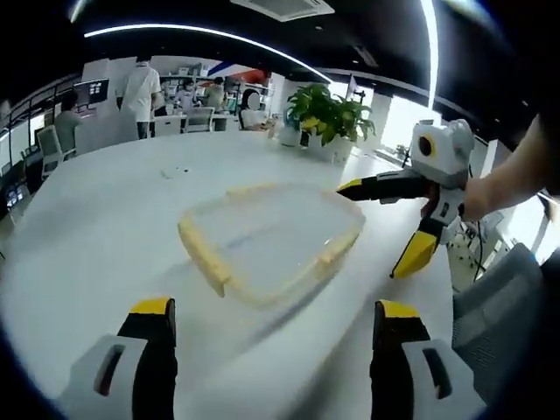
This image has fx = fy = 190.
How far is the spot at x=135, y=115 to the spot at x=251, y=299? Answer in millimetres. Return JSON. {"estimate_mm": 1349}
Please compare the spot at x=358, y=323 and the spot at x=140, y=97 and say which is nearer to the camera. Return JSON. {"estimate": "spot at x=358, y=323"}
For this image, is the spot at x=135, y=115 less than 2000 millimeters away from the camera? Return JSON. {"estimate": true}
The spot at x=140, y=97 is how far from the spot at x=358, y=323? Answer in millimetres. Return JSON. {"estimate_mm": 2644}
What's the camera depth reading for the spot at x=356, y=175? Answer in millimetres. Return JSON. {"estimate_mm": 638}
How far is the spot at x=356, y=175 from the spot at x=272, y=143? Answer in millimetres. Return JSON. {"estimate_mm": 436}
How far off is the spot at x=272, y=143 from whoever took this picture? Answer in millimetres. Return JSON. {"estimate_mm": 855}
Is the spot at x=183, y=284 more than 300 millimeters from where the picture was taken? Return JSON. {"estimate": false}
